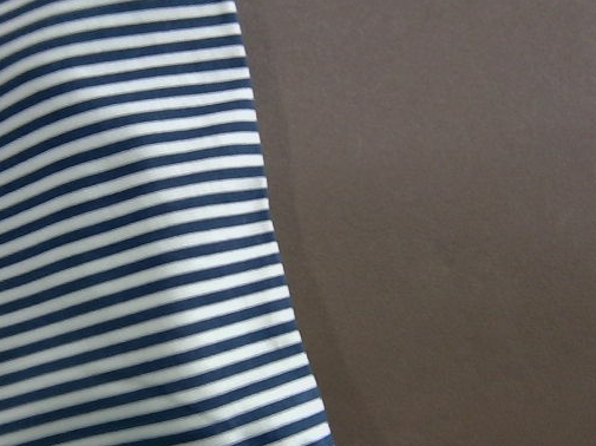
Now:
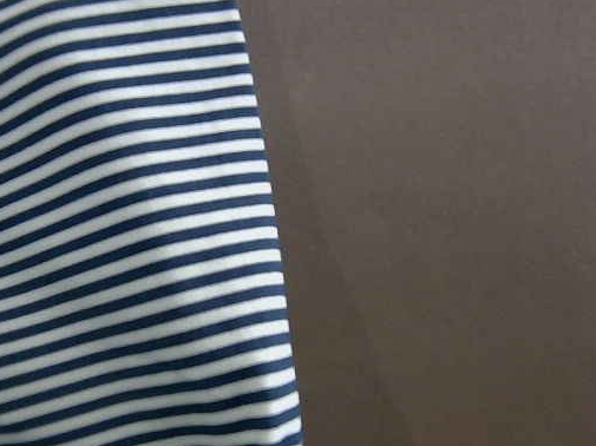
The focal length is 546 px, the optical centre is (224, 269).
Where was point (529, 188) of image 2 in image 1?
out of view
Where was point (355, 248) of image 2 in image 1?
[424, 306]
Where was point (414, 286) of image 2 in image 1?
[486, 346]
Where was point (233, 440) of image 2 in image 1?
out of view
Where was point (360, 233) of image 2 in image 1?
[429, 290]
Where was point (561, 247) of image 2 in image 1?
out of view
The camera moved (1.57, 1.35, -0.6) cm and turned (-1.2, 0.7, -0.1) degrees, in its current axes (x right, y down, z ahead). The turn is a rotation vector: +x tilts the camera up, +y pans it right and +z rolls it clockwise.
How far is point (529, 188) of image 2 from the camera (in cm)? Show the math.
Same point in image 1: out of view, so can't triangulate
Depth by eye ≈ 15.8 cm
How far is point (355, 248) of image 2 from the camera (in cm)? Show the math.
Same point in image 1: (424, 306)
Lens distortion: small
Without the rotation = (424, 306) rotated by (1.2, -0.7, 0.1) degrees = (416, 295)
Shift in x = 416 - 355 = 61 px
Pixels from centre = 416 - 224 = 192 px
Depth = (focal length · move right - pixels from centre · move ahead) / shift = (546 · 1.57 - 192 · (-0.6)) / 61 = (857.22 - (-115.2)) / 61 = 972.42 / 61 = 15.9 cm
